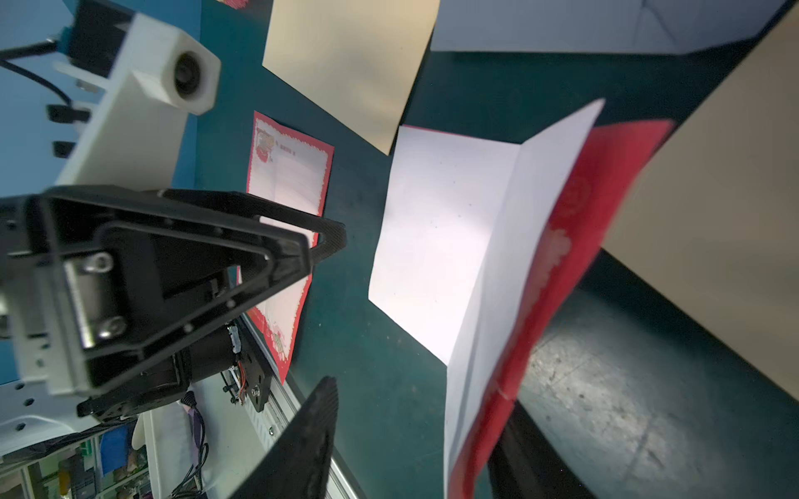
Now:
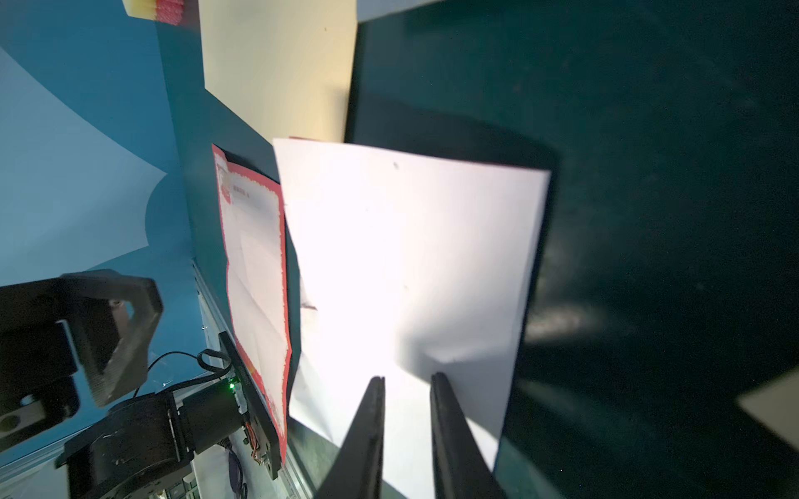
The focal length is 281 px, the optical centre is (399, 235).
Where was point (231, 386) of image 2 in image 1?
[228, 328]
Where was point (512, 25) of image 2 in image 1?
[511, 71]
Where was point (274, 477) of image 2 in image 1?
[259, 409]
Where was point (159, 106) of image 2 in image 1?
hidden
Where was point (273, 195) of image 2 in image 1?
[323, 154]
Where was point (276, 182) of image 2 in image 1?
[329, 144]
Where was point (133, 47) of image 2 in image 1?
[177, 15]
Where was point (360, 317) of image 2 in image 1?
[392, 233]
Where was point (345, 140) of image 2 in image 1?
[403, 116]
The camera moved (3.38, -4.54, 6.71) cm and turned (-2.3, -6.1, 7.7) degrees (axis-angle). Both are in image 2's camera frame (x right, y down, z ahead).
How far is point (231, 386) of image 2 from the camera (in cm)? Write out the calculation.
In image 1: (228, 328)
Lens distortion: small, but non-square pixels can throw off triangulation
Depth by eye: about 35.9 cm
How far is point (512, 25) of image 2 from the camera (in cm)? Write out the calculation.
In image 1: (511, 71)
Lens distortion: small, but non-square pixels can throw off triangulation
Depth by eye: about 6.6 cm
